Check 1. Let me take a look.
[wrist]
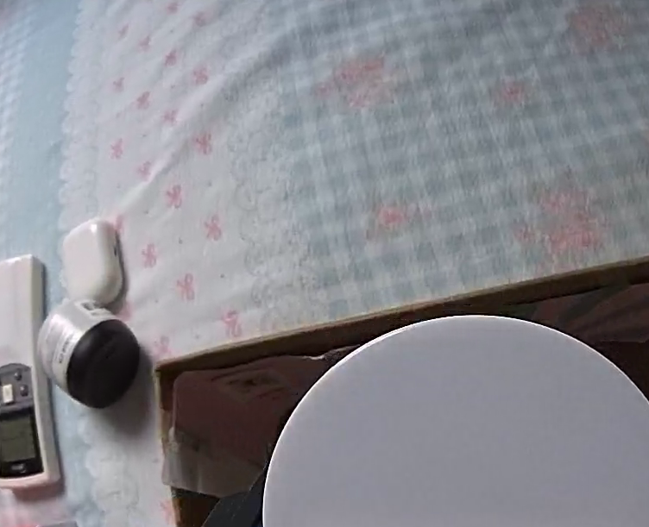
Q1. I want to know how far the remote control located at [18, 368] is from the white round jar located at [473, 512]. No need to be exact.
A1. approx. 34 cm

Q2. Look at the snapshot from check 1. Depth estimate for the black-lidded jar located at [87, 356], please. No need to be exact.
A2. approx. 27 cm

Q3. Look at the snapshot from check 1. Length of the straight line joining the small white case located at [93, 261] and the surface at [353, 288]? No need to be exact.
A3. approx. 17 cm

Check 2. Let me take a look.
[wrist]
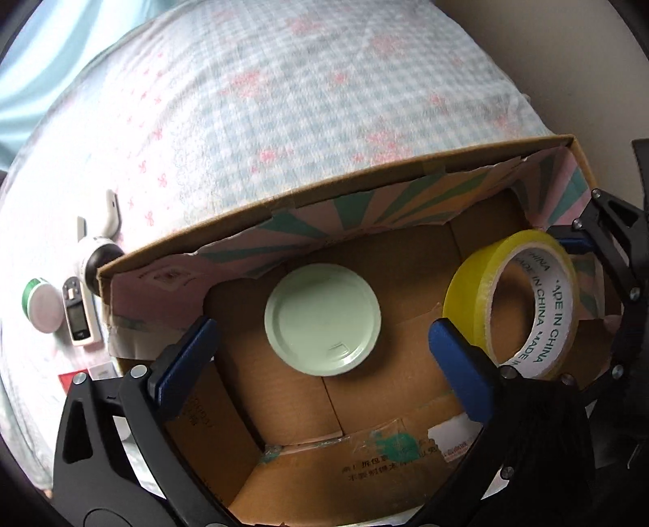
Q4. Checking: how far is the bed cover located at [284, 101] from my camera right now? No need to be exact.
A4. approx. 21 cm

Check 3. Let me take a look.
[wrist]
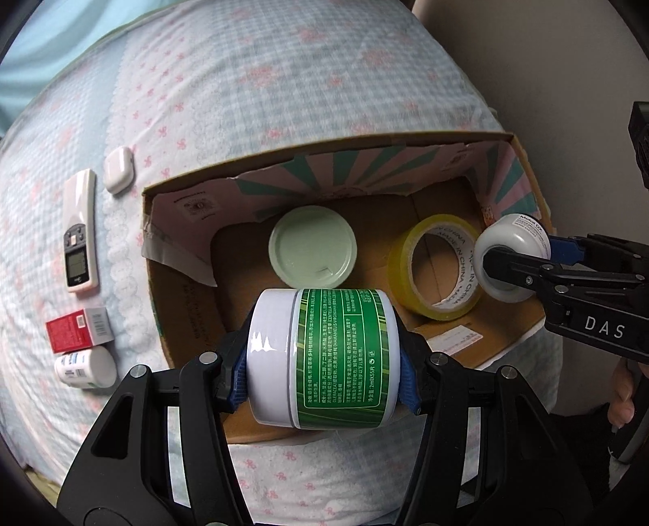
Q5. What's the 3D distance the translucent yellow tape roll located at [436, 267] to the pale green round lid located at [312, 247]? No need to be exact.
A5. approx. 14 cm

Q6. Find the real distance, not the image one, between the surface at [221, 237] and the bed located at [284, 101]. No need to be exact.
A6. approx. 17 cm

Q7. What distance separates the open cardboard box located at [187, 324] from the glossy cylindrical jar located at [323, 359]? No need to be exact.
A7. approx. 12 cm

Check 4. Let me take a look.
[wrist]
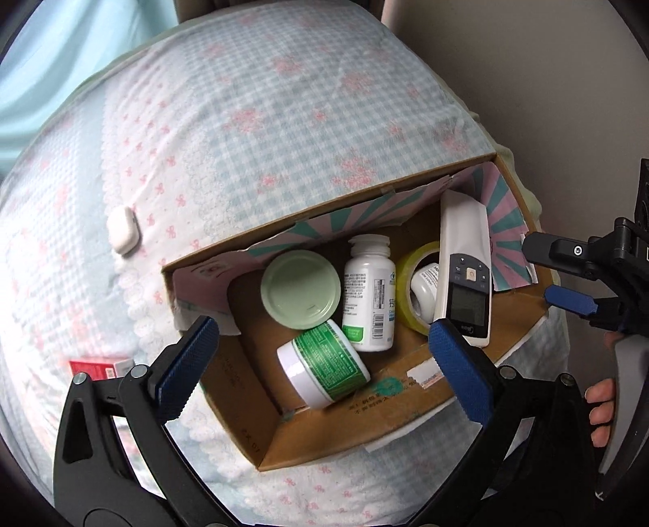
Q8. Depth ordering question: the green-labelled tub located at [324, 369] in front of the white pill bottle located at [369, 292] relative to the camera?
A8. yes

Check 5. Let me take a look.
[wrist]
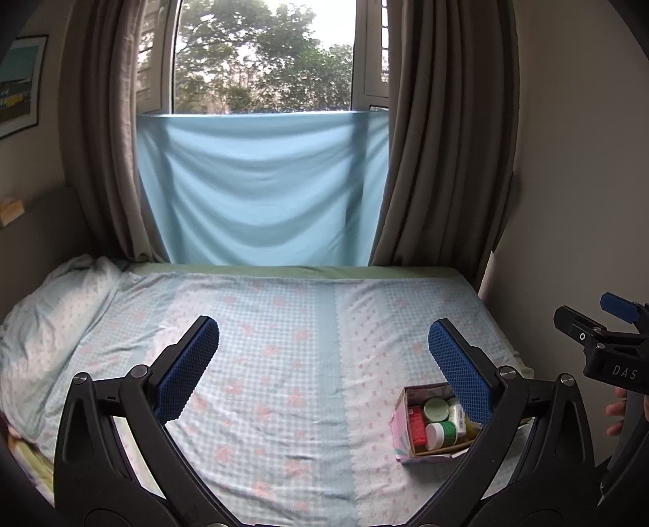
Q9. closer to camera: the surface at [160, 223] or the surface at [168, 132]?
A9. the surface at [168, 132]

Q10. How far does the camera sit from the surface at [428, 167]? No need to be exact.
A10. approx. 85 cm

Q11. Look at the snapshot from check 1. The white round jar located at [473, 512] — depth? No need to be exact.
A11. approx. 7 cm

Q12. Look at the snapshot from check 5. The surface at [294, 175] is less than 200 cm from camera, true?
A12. yes

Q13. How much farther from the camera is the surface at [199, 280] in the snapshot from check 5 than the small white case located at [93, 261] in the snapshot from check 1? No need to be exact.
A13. 58 cm

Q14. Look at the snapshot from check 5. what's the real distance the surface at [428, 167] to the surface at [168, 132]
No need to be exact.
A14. approx. 116 cm

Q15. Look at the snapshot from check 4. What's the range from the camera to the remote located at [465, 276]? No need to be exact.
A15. approx. 19 cm

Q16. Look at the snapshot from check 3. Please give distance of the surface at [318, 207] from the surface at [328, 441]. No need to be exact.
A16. approx. 24 cm

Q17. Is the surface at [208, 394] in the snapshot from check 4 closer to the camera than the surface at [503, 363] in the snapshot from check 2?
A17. yes

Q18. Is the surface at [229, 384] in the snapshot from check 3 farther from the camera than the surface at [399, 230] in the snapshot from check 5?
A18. no

